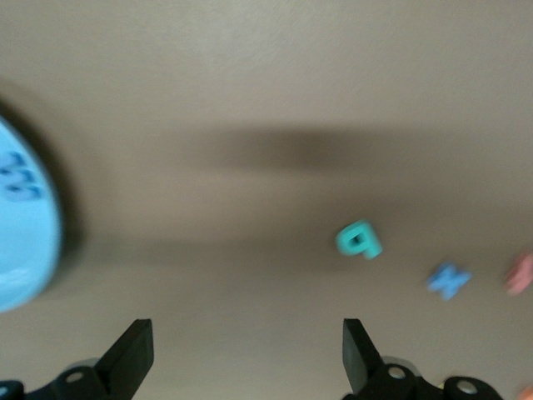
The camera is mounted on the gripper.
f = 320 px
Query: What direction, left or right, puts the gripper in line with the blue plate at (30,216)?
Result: left
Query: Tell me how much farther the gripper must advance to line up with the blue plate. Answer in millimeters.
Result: roughly 94 mm
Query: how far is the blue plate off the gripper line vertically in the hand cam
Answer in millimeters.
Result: 44 mm up
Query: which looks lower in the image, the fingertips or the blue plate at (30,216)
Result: the fingertips
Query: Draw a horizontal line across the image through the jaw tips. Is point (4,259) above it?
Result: yes
